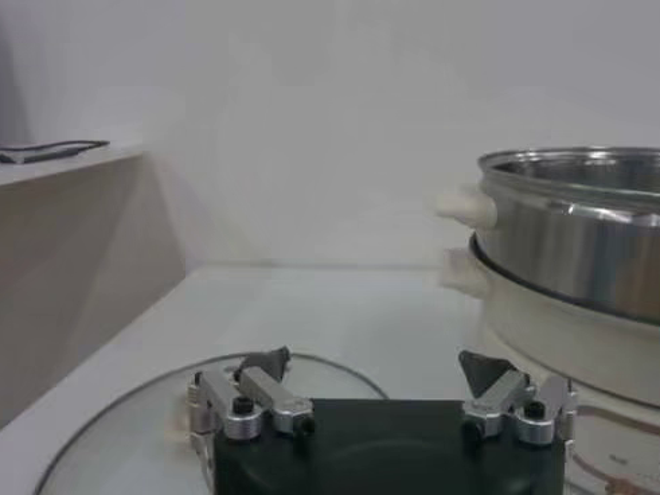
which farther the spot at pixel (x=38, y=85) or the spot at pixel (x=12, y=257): the spot at pixel (x=12, y=257)
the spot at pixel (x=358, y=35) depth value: 0.648 m
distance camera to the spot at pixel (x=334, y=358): 0.505 m
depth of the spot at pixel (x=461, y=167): 0.678 m
